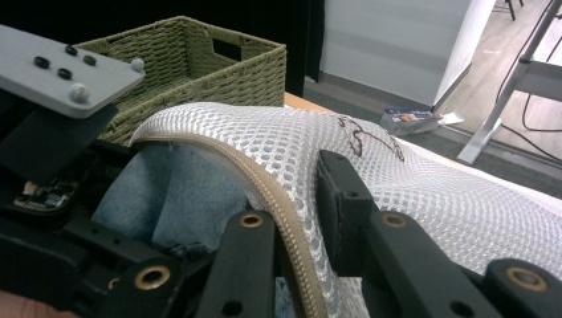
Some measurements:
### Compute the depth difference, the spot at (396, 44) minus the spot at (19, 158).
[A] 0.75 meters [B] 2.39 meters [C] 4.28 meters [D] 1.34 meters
D

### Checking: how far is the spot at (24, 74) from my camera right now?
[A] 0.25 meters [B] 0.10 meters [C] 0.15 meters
B

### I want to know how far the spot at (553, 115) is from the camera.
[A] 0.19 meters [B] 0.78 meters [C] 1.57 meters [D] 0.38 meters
C

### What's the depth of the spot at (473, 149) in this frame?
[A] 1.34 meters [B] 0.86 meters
A

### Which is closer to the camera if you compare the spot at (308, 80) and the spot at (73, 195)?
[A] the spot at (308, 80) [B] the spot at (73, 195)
B

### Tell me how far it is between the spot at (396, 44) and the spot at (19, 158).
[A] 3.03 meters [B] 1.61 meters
B

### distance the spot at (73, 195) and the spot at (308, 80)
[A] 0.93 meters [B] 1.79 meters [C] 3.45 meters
B

